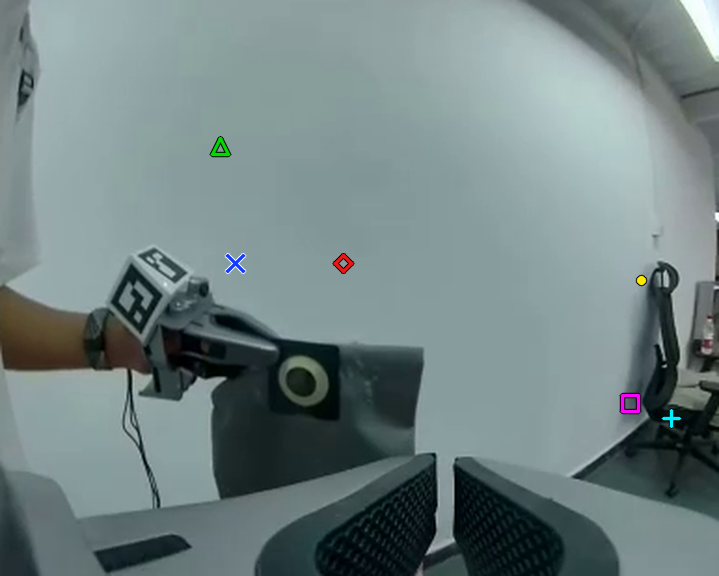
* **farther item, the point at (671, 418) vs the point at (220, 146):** the point at (671, 418)
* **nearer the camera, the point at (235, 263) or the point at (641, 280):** the point at (235, 263)
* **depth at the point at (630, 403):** 39 inches
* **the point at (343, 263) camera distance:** 25 inches
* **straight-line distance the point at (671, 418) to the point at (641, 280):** 28 inches
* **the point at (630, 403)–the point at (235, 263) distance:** 73 inches
